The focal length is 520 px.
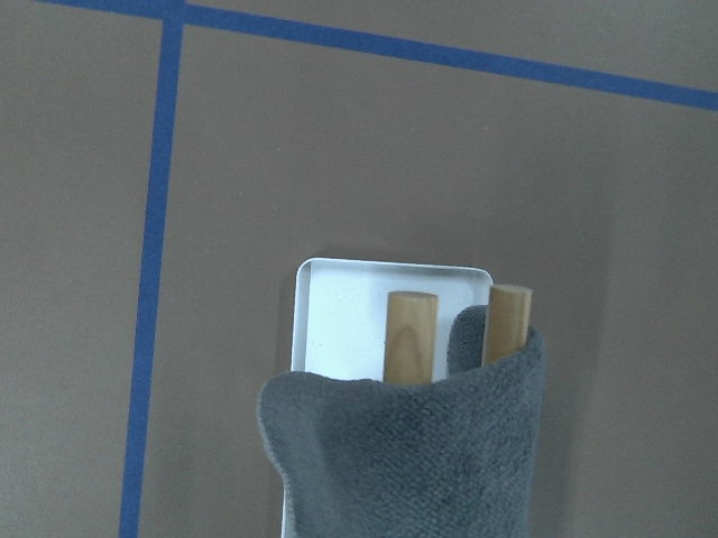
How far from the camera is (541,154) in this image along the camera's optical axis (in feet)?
0.94

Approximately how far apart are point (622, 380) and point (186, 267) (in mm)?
253

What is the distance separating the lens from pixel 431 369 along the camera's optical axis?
0.501 feet

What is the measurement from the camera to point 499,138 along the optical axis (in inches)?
11.12

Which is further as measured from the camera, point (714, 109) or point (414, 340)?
point (714, 109)

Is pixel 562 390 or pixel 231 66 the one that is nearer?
pixel 231 66

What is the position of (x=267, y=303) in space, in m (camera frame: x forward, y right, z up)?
(0.278, -0.049, -0.017)

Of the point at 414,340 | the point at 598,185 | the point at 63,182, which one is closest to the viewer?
the point at 414,340

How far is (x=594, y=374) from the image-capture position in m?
0.30

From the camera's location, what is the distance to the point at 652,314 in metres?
0.30

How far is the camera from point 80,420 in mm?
273

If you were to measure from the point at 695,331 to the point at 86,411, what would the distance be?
34.3 centimetres

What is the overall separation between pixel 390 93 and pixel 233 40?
84 mm

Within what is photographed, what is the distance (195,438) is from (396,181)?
6.90 inches

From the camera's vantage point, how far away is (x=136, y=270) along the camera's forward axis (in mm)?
269

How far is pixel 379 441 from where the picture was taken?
137mm

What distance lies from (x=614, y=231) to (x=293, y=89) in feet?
0.63

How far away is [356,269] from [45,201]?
161mm

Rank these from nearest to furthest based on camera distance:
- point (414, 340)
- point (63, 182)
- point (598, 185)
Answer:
point (414, 340), point (63, 182), point (598, 185)

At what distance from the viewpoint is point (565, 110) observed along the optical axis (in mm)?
285

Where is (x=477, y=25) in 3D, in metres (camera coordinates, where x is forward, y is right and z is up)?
(0.276, 0.062, 0.131)

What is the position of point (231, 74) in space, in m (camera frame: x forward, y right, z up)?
(0.265, -0.065, 0.101)

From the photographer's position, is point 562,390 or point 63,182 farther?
point 562,390
